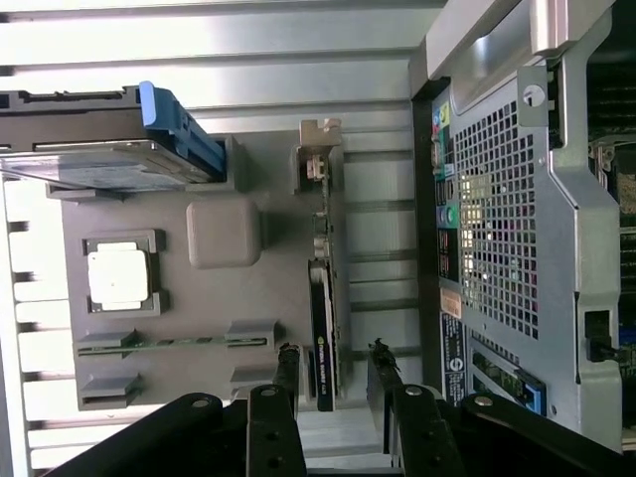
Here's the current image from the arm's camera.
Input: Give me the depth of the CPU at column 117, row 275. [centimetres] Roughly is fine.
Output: 28
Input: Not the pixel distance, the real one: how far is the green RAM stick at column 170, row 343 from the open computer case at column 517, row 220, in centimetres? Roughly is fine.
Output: 25
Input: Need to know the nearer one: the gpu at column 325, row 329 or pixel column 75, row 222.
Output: gpu at column 325, row 329
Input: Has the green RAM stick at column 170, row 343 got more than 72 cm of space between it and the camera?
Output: No.
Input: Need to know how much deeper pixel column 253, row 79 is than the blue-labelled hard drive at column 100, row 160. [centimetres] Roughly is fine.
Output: 13
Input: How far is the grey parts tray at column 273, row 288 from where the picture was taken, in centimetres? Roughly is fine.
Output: 31
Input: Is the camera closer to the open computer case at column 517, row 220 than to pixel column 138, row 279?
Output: Yes.
